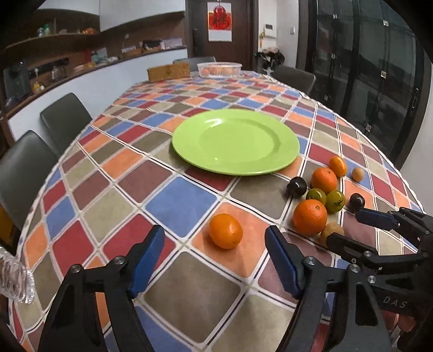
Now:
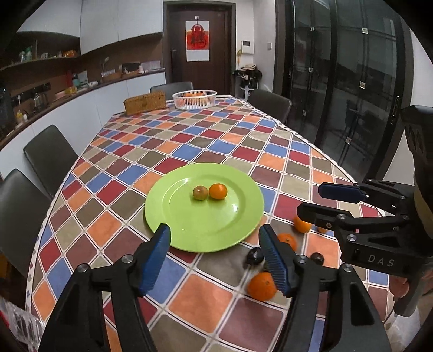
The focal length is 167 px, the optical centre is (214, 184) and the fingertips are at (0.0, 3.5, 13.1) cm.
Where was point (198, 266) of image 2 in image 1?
[232, 194]
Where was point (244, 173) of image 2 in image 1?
[277, 120]
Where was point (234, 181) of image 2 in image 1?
[267, 125]
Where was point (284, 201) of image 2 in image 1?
[316, 149]
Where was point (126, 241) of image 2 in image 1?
[146, 171]
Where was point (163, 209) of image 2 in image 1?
[193, 141]
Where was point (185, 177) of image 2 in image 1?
[216, 118]
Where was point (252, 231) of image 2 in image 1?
[289, 164]
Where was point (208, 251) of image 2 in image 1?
[246, 174]
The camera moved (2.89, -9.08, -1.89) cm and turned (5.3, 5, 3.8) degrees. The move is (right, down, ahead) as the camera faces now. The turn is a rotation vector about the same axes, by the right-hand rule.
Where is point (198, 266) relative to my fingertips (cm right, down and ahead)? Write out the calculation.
Same point in image 1: (232, 194)
Lens distortion: too large to triangulate
Depth by eye ≈ 22.5 cm
Right of the camera ≈ -2.4 cm
Down from the camera ≈ 12.3 cm
Offset = (right, down, depth) - fingertips = (-2.4, 12.3, 22.5) - (0.0, 3.5, 13.1) = (-2.4, 8.8, 9.4) cm
Between the fingers? no
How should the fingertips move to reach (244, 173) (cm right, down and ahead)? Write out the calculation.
Same point in image 1: (277, 120)
Lens distortion: too large to triangulate
Depth by eye ≈ 36.0 cm
Right of the camera = (x - centre x) × depth / focal length = (244 - 214) × 36.0 / 167 = 6.5 cm
Down from the camera = (y - centre y) × depth / focal length = (173 - 184) × 36.0 / 167 = -2.4 cm
Offset = (right, down, depth) - fingertips = (6.5, -2.4, 36.0) - (0.0, 3.5, 13.1) = (6.5, -5.9, 22.9) cm
Between the fingers? no
